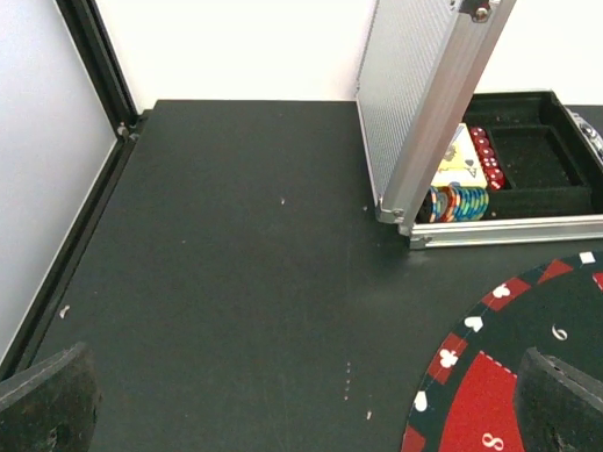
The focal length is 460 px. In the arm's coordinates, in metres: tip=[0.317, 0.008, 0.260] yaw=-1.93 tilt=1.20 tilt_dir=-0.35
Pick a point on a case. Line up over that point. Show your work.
Case: pixel (444, 8)
Spot straight below the gripper: below the picture
Offset right in the picture: about 0.080 m
Offset up in the picture: about 0.248 m
Picture right, in the arm's axes = (cos(yaw), sin(yaw)) = (cos(-1.93), sin(-1.93)) = (-0.352, -0.936)
Picture up, in the arm's axes = (-sin(yaw), cos(yaw)) = (0.936, -0.352)
Move = offset right * picture right + offset up * picture up = 0.080 * (-0.352, -0.936) + 0.248 * (0.936, -0.352) = (0.204, -0.162) m
Target = tip + move = (0.317, 0.008) + (0.204, -0.162) = (0.521, -0.154) m
Length of the move = sqrt(0.204^2 + (-0.162)^2) = 0.260 m
Lined up before the move (within 0.02 m)? 0.260 >= 0.02, so no
